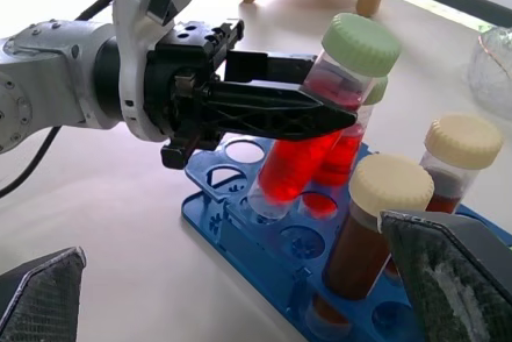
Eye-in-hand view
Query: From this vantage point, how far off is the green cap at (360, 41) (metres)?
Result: I'd say 0.204 m.
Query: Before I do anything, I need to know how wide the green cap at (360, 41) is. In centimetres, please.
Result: Probably around 3.4 cm.
